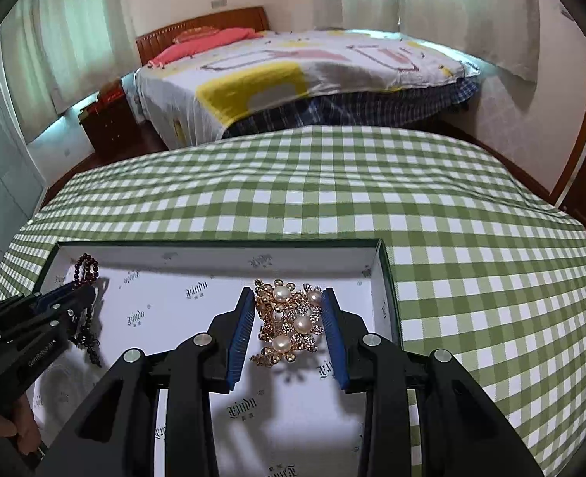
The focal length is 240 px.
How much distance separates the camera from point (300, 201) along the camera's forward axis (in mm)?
208

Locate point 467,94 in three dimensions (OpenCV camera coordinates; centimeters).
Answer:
(88.4, -71.5, 78.7)

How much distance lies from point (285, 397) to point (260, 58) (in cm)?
65.3

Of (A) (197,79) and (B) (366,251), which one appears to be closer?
(B) (366,251)

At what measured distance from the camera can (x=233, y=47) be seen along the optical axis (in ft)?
3.42

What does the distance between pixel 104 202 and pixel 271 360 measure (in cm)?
32.6

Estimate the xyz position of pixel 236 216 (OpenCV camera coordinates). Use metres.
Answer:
(-0.049, -0.019, 0.205)

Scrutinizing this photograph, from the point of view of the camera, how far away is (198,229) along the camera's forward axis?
0.20m

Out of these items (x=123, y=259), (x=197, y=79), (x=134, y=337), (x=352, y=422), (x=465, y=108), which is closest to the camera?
(x=352, y=422)

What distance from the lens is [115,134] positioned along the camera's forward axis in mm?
1467

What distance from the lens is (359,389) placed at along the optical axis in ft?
0.20

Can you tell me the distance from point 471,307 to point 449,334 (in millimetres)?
31

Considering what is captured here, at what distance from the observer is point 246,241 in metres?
0.15

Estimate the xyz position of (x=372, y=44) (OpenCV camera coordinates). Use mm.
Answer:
(335, -801, 708)

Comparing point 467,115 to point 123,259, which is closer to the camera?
point 123,259

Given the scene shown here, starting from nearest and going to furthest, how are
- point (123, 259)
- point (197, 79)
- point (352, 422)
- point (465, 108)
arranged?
point (352, 422) → point (123, 259) → point (197, 79) → point (465, 108)

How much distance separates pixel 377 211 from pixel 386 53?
0.84 m

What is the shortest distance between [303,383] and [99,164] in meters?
2.37

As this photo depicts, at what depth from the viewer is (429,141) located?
0.30m

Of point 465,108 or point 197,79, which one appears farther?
point 465,108

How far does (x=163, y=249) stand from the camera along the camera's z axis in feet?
0.53

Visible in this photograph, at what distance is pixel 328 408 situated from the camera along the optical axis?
4.37 inches

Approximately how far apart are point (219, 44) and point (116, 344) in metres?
2.08
